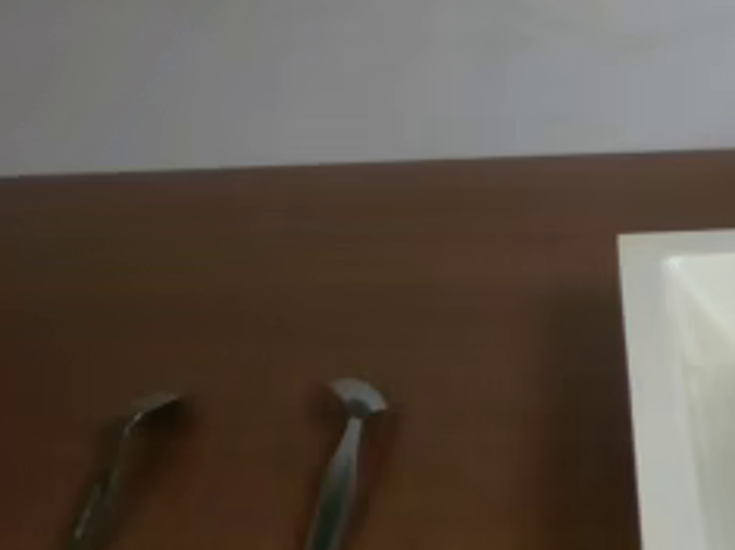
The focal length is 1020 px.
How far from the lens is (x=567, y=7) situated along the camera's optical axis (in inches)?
22.73

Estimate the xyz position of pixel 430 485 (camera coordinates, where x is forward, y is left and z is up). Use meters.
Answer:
(0.375, -0.023, -0.077)

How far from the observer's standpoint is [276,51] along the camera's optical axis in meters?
0.630

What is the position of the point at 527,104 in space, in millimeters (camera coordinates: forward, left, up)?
(607, -95, 102)

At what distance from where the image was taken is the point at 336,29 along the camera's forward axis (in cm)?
61.6

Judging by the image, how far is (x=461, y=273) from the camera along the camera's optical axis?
1.666ft

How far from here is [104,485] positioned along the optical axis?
0.409 meters

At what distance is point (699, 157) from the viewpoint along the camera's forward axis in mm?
583

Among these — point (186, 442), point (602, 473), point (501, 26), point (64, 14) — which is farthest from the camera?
point (64, 14)

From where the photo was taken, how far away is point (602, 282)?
1.571 ft

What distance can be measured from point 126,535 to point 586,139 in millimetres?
356

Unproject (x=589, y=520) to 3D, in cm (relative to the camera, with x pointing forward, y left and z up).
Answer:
(34.2, -7.6, -8.5)

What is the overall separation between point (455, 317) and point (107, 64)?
0.982 feet

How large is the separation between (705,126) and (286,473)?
0.340 metres

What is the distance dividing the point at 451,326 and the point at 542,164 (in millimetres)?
178

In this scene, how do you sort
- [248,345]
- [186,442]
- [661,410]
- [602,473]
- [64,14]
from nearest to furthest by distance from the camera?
1. [661,410]
2. [602,473]
3. [186,442]
4. [248,345]
5. [64,14]

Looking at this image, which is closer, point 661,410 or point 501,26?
point 661,410

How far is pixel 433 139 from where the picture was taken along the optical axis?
0.632 metres

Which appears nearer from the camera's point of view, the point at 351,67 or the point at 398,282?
the point at 398,282

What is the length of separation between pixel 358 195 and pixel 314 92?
7.2 cm

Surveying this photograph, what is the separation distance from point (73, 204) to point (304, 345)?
0.240 meters

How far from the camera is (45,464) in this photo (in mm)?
431
